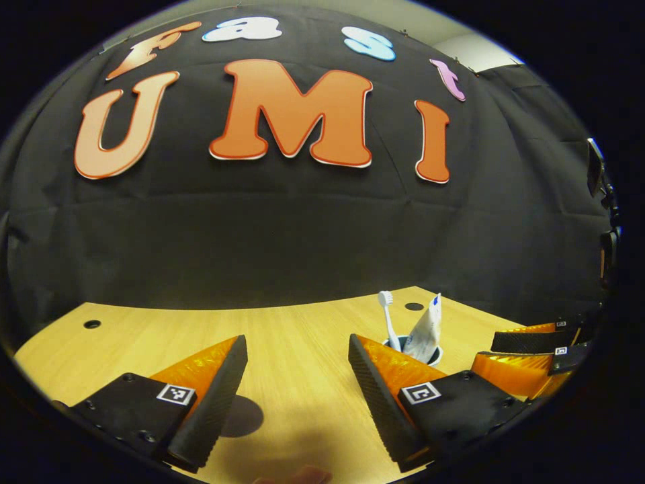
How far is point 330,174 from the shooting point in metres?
0.466

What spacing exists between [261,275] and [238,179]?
25.3 cm

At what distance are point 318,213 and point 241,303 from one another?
0.311 meters

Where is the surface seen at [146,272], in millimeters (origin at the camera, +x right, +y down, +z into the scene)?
(-395, 78, 360)

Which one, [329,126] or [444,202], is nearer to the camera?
[329,126]

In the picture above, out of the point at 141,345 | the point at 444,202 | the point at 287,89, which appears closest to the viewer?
the point at 141,345

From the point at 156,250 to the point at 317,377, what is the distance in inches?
16.90

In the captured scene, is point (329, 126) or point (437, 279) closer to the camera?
point (329, 126)

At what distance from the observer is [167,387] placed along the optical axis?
51 mm

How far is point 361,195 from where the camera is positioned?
52.0 centimetres

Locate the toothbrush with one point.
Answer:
(385, 302)

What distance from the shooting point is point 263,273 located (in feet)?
1.577

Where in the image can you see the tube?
[425, 329]

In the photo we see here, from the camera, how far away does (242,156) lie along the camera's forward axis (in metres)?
0.375

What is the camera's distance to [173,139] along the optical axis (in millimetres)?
308

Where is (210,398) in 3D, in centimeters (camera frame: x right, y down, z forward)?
(-4.3, 7.3, 5.6)

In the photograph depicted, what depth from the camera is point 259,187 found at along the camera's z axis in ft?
1.367

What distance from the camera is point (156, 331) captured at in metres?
0.338

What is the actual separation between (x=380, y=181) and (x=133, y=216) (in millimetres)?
600
